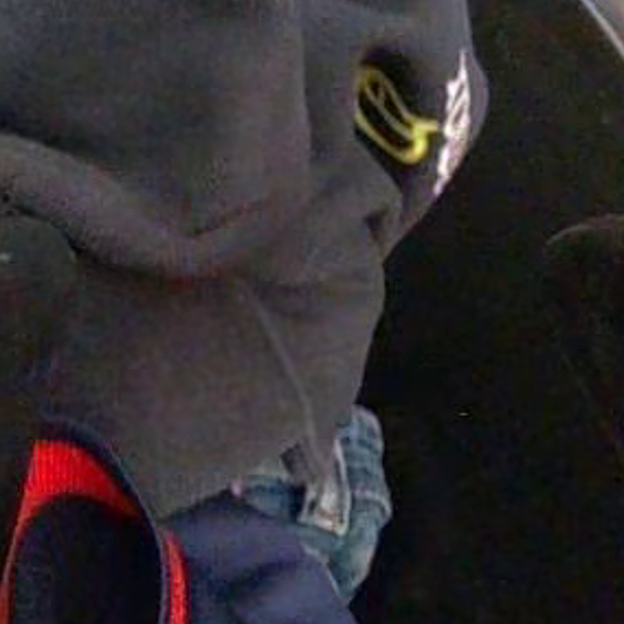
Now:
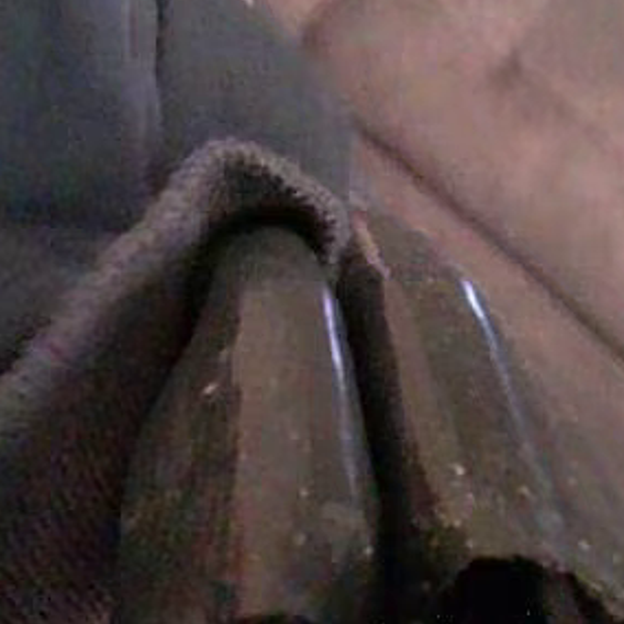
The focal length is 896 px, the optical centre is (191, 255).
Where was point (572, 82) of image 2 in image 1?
out of view
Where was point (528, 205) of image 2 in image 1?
out of view
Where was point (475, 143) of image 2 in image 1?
out of view
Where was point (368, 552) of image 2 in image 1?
on the gripper
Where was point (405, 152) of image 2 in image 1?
out of view
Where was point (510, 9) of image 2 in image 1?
out of view
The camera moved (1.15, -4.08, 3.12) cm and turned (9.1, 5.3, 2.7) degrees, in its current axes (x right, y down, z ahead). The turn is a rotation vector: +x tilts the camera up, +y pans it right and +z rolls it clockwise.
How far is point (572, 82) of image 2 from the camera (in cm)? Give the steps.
Same point in image 1: out of view, so can't triangulate
Depth by eye ≈ 75.8 cm
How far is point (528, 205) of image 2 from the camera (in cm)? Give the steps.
Same point in image 1: out of view, so can't triangulate
Depth by eye ≈ 78.8 cm
